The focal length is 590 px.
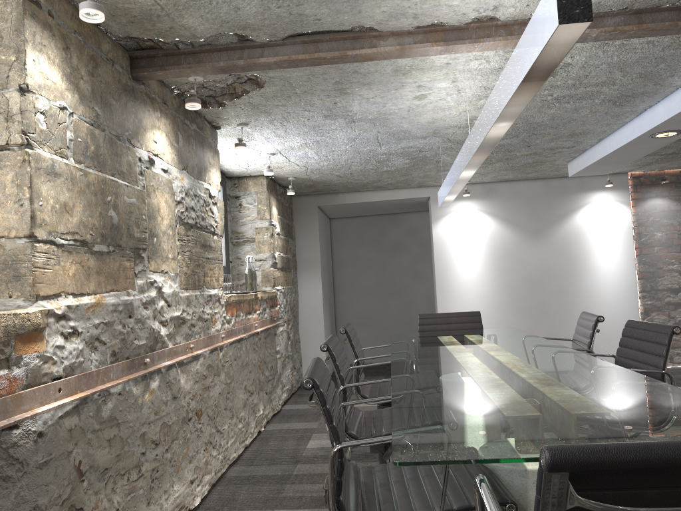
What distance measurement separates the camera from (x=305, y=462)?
12.1ft

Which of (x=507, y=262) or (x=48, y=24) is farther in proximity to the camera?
(x=507, y=262)

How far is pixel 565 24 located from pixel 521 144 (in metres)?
3.69

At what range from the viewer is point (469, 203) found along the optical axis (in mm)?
6654

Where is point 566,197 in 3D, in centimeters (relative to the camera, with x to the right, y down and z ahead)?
(252, -65, 656)

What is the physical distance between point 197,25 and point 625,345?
247cm

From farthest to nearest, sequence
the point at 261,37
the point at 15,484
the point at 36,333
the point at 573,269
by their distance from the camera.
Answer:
the point at 573,269, the point at 261,37, the point at 36,333, the point at 15,484

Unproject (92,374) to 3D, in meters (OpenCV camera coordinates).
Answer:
(-0.84, 0.41, 2.01)

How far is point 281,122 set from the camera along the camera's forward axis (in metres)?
3.77

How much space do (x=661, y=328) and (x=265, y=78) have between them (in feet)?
7.23

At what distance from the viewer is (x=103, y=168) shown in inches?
88.4

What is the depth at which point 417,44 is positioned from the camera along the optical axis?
247cm

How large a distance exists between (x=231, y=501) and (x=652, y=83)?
130 inches

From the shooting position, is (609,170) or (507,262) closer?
(609,170)

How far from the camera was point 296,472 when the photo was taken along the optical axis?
3499mm

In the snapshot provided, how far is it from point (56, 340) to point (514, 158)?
175 inches

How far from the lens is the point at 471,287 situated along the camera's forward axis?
661 centimetres

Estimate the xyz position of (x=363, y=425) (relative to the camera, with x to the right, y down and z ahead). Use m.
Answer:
(0.11, 0.80, 2.78)

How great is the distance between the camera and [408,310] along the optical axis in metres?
8.01

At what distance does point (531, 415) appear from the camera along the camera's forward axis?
161 centimetres

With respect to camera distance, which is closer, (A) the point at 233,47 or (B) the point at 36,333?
(B) the point at 36,333

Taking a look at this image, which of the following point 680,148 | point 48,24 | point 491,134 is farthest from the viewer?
point 680,148

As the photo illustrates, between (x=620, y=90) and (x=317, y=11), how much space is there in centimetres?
214
